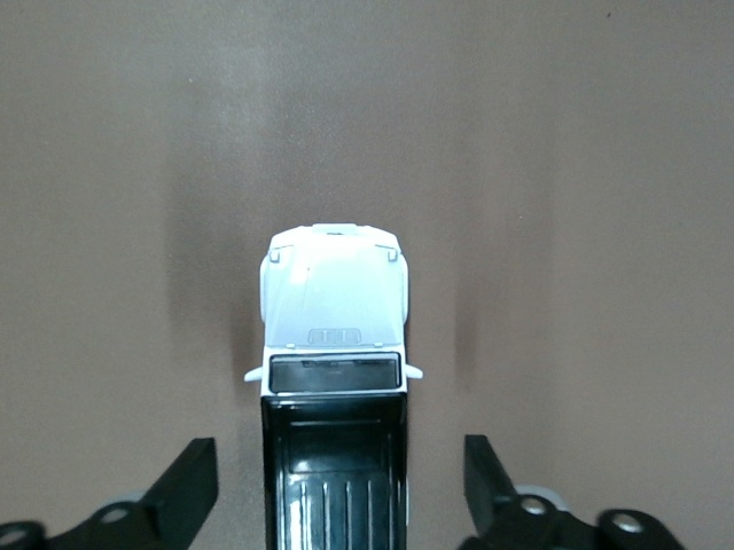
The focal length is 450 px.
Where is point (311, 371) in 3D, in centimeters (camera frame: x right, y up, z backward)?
(-1.8, -2.8, -13.7)

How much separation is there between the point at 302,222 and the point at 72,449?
12.8cm

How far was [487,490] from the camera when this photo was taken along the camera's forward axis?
11.8 centimetres

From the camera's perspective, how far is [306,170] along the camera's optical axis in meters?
0.172

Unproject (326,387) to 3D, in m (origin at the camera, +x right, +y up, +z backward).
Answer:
(-0.013, -0.033, -0.134)

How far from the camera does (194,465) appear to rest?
0.438 ft

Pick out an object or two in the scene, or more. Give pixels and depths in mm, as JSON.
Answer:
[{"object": "white jeep toy", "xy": [333, 344], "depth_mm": 143}]

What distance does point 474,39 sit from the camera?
173mm

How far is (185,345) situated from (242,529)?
0.263 ft

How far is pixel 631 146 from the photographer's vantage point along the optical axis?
0.180 meters

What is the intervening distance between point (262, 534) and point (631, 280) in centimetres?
18.7

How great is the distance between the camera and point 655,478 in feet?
0.631

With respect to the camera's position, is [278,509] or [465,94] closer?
[278,509]

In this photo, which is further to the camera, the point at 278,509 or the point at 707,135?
the point at 707,135

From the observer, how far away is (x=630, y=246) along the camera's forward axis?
0.602 ft

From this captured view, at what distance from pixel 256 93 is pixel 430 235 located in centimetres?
8.7

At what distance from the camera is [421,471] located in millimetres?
185

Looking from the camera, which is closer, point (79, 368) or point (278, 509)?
point (278, 509)
